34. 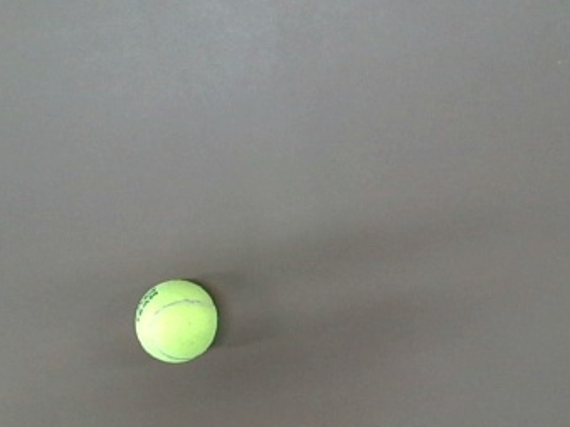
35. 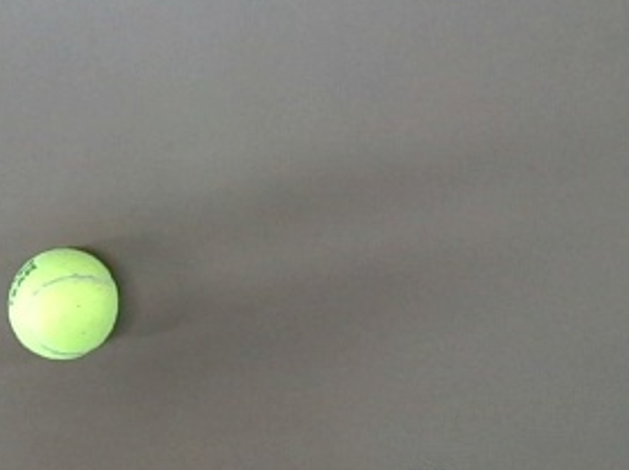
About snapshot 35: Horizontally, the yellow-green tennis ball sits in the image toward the left.
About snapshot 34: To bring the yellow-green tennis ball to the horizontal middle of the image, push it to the right.
